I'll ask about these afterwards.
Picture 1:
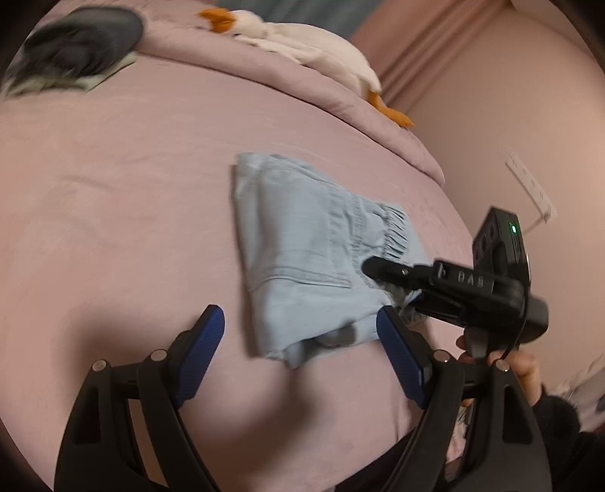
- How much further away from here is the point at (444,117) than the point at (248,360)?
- About 97.1 centimetres
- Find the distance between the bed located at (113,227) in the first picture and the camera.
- About 11.9 centimetres
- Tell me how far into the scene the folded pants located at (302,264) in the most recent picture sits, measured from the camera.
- About 14.9 centimetres
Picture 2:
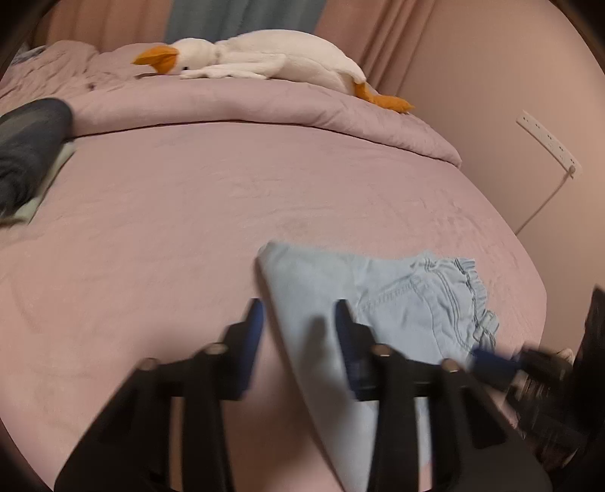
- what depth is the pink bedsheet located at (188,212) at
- About 21.6 centimetres
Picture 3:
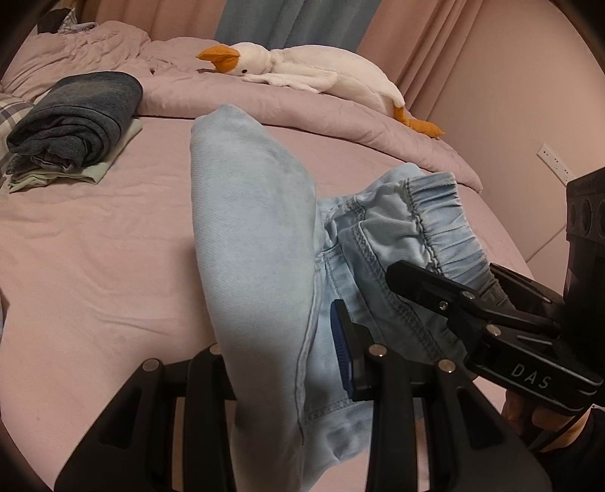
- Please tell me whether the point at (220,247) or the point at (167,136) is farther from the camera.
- The point at (167,136)
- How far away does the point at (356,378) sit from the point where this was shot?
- About 6.7 centimetres
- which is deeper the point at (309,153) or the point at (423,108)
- The point at (423,108)
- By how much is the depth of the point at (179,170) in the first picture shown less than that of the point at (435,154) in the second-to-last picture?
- 45.8 centimetres
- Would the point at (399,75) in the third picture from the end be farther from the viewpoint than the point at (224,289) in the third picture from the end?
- Yes
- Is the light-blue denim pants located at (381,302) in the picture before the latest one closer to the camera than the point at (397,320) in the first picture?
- No
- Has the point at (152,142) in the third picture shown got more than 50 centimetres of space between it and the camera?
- No
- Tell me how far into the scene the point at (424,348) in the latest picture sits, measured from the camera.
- About 10.9 centimetres
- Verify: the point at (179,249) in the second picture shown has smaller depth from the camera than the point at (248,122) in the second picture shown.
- Yes
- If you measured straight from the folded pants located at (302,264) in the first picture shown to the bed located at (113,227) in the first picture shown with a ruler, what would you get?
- About 13.6 centimetres
